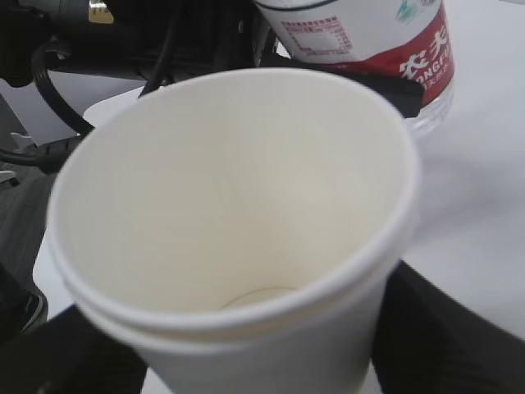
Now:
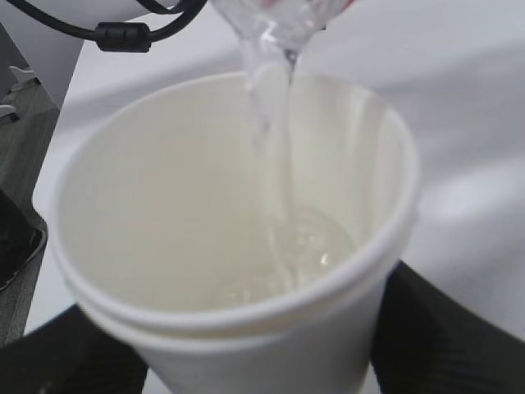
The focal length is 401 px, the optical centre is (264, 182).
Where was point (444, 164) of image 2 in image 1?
[425, 219]
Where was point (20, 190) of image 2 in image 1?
[17, 257]
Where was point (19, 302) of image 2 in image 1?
hidden
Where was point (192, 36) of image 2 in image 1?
hidden
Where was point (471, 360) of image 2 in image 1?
on the gripper
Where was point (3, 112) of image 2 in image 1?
[3, 178]
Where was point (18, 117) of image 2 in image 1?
[18, 182]
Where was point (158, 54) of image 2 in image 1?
hidden
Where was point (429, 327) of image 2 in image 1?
on the gripper
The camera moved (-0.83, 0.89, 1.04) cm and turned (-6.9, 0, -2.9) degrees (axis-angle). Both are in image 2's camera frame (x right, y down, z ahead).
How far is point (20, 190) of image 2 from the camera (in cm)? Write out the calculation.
Same point in image 1: (17, 257)
Lens distortion: small
Without the rotation = (17, 257) rotated by (6.9, 0, 2.9) degrees = (18, 196)
Parallax in y = 196 - 190 = 6 px, too small to triangulate
Depth ~ 143.0 cm
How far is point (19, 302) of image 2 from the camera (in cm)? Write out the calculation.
Same point in image 1: hidden, so can't triangulate
Depth ~ 111.8 cm
